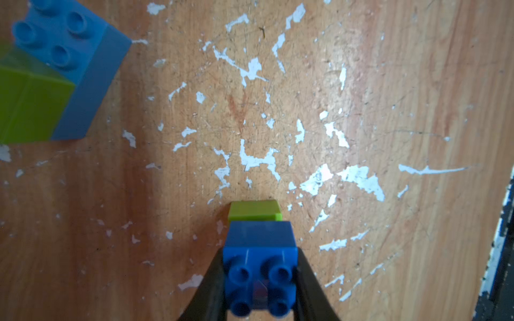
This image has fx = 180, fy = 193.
Estimate the sideways and vertical offset of the studded blue brick at x=259, y=250 from the gripper's line of sight. Measure in millimeters. Return JSON. Positive means right and up.
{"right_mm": 0, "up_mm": 14}
depth from camera for the studded blue brick at x=259, y=250
Measure in millimeters. Return JSON.
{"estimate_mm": 83}
